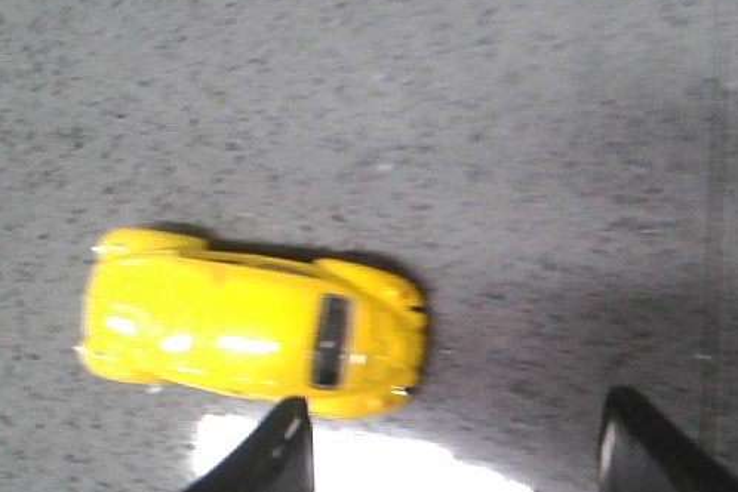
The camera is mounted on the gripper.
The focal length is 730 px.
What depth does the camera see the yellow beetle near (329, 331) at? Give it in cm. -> About 20.5 cm.
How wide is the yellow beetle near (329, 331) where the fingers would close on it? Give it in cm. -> About 4.1 cm.
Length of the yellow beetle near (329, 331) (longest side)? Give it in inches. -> About 4.0 in.
